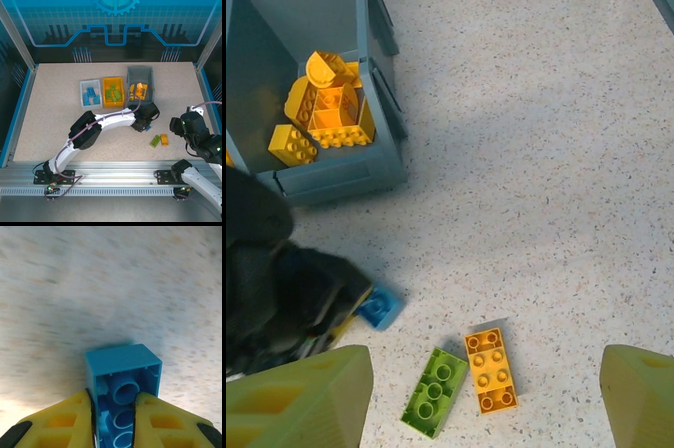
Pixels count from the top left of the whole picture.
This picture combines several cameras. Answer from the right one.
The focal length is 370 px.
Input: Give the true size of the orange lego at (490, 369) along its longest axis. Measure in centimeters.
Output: 6.2 centimeters.
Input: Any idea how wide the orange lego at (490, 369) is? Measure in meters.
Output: 0.032 meters.
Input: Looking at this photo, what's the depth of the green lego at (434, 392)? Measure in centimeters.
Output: 30.2 centimeters.
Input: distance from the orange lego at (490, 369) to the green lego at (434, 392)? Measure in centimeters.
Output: 5.0 centimeters.
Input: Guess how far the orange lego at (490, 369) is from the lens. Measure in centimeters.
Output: 30.0 centimeters.
